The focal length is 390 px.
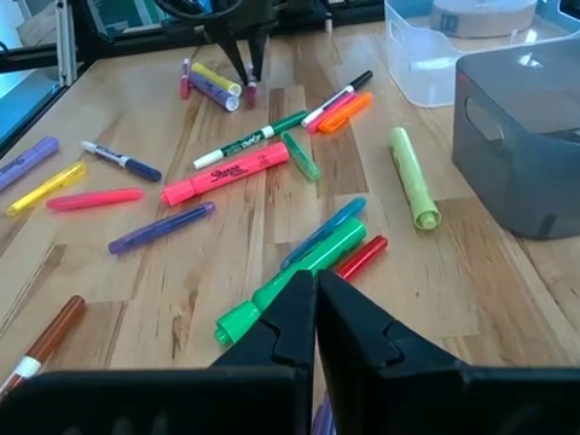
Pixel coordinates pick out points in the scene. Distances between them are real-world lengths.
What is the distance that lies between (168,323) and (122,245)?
8.7 cm

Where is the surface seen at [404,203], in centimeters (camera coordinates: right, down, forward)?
(9.0, -1.1, 31.1)

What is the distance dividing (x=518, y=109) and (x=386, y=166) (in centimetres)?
12.6

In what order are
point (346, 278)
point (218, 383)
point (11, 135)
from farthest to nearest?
point (11, 135) > point (346, 278) > point (218, 383)

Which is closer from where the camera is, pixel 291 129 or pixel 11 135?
pixel 291 129

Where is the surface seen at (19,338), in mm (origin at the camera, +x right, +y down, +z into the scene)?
(-180, 81, 253)

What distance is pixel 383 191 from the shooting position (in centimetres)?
32.6

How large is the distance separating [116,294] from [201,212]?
9.2 cm

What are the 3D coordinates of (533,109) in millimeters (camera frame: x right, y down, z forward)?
(215, -96, 348)

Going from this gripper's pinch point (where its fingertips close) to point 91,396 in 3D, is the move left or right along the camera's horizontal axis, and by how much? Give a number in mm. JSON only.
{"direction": "left", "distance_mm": 26}

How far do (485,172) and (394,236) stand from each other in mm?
82

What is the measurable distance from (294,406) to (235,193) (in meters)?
0.316

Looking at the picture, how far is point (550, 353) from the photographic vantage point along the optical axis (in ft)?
0.687

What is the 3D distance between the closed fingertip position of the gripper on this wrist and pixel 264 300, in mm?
135

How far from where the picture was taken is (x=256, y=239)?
29.9 cm

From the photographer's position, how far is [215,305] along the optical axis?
0.257 m

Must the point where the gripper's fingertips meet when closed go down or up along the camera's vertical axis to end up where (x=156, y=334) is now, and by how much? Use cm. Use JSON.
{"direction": "down", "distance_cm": 5.5}

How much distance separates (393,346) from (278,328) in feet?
0.065

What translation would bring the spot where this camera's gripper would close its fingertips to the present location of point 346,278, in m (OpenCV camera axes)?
(0.028, 0.021, 0.145)

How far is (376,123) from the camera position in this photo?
0.407m

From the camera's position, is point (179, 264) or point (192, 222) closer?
point (179, 264)

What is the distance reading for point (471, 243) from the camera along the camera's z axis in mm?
272

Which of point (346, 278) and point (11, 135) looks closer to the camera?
point (346, 278)

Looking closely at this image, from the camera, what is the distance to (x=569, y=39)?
0.309 m

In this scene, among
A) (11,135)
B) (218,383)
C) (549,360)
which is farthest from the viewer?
(11,135)

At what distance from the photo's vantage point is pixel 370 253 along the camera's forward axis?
26.5 centimetres

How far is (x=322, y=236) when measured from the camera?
28.5 centimetres
